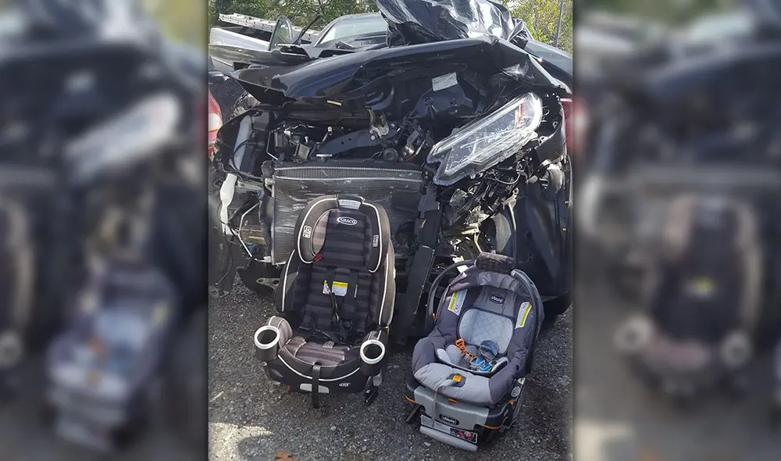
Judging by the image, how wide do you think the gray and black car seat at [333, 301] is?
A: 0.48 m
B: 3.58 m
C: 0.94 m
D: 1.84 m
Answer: A
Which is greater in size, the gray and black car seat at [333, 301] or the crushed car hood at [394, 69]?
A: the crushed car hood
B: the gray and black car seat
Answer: A
